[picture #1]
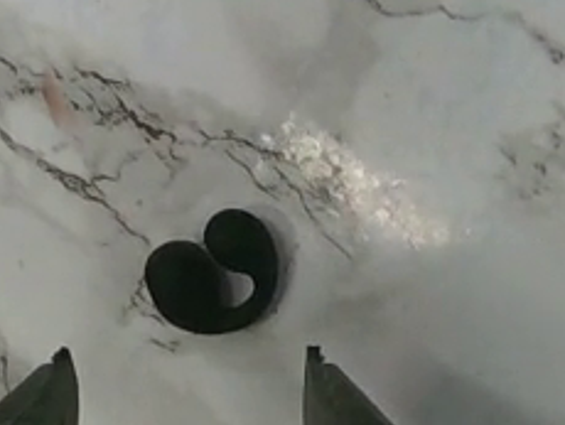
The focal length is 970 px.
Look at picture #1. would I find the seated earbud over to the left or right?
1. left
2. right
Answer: 1
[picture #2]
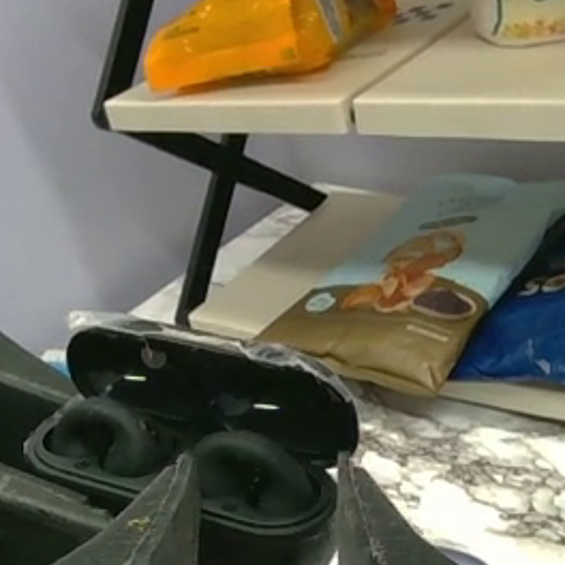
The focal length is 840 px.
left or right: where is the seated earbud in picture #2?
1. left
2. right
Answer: 1
